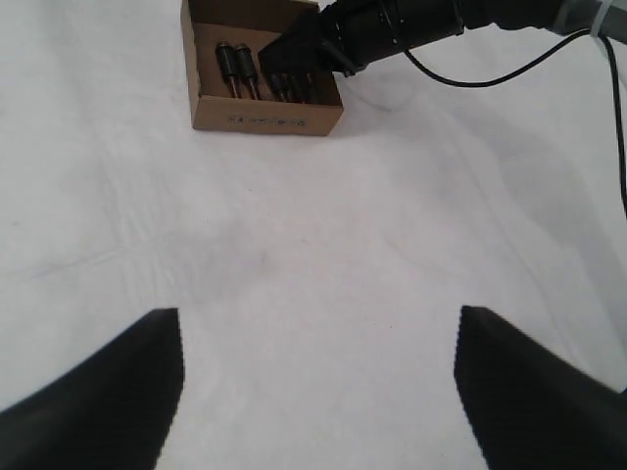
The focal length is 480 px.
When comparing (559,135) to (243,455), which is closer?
(243,455)

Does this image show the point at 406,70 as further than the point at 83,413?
Yes

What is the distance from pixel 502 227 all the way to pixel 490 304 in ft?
0.325

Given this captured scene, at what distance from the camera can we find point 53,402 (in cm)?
7.6

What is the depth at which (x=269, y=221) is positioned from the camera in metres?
0.467

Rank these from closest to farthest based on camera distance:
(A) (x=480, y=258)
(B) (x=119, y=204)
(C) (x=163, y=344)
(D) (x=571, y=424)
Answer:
1. (D) (x=571, y=424)
2. (C) (x=163, y=344)
3. (B) (x=119, y=204)
4. (A) (x=480, y=258)

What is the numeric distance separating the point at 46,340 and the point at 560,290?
51.7cm

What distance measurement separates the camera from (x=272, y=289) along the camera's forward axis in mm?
440

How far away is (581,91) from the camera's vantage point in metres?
0.727

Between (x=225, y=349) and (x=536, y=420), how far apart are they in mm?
351

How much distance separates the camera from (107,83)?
46.8 cm

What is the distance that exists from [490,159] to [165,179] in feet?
1.284

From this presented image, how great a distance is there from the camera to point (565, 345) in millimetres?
526

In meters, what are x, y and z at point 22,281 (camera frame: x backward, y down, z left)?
(-0.375, 0.052, 0.224)

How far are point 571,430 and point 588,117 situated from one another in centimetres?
75.1

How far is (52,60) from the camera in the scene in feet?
1.507

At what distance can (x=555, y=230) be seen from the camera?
23.34 inches

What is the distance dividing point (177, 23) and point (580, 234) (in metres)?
0.535

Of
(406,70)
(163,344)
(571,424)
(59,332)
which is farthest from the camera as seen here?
(406,70)

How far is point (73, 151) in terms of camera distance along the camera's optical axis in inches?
16.96

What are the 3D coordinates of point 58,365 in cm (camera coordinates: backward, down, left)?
(-36.1, 11.2, 18.9)

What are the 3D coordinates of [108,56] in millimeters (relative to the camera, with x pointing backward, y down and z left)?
(-481, -156, 203)

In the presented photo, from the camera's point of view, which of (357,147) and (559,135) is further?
(559,135)
